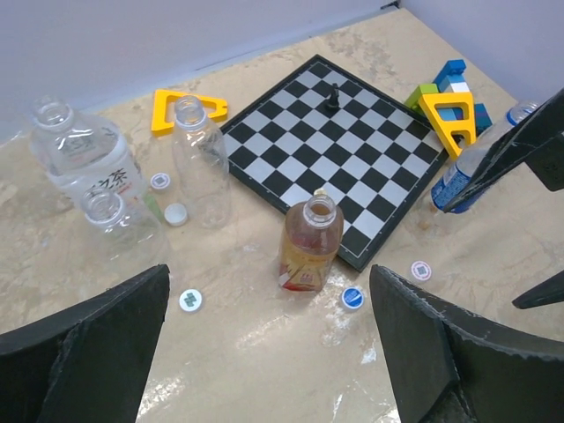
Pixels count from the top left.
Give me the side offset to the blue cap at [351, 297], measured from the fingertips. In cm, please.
9.3 cm to the right

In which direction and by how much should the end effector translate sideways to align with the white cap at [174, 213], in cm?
15.1 cm to the left

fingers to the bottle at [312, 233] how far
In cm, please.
Around 18.5 cm

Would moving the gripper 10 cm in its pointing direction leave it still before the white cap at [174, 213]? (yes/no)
Yes

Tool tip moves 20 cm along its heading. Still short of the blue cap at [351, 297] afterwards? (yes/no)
No

